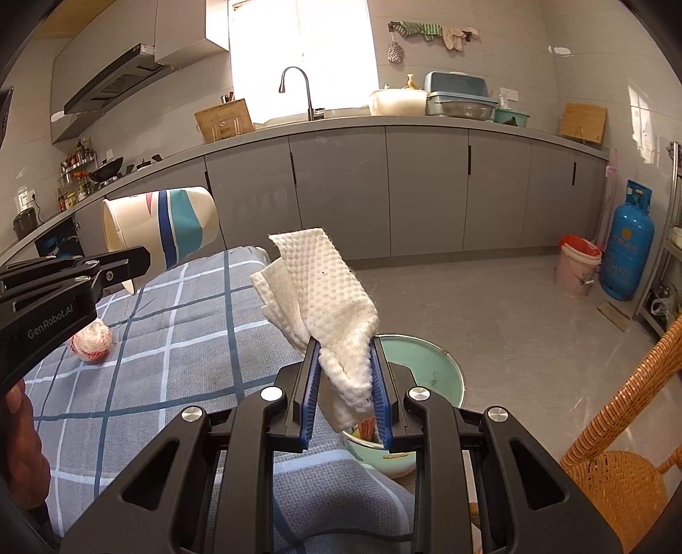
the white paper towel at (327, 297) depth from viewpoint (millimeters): 127
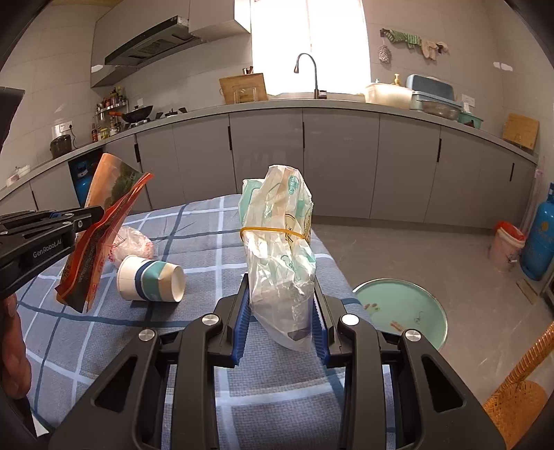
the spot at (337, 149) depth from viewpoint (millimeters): 1094
